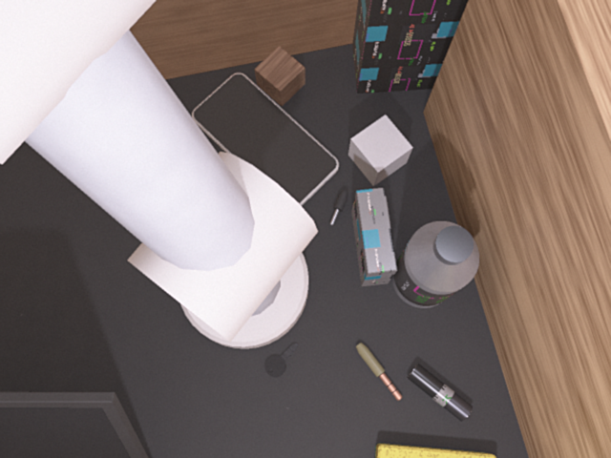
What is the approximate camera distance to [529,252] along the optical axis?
0.507 meters

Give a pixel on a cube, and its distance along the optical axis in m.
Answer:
[280,75], 0.683 m

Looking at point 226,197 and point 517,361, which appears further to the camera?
point 517,361

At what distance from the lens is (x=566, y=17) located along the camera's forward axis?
1.235 ft

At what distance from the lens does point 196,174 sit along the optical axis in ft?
1.219

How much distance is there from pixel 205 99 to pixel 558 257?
413 mm

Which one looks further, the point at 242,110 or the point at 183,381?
the point at 242,110

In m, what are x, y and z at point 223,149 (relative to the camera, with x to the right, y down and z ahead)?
(-0.087, -0.085, 0.696)

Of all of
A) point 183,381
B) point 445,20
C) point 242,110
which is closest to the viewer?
point 445,20

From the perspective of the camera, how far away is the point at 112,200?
1.169 ft

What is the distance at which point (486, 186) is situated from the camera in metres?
0.569

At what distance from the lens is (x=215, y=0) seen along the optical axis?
3.499 feet

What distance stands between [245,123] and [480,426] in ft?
1.276

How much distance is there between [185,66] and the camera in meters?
1.243

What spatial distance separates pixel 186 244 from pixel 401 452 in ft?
1.039

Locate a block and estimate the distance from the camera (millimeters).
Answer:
(379,150), 655 millimeters

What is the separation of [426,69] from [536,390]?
1.089 ft

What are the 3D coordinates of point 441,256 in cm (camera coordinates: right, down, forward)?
(10.8, 2.2, 51.9)

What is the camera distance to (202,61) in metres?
1.240
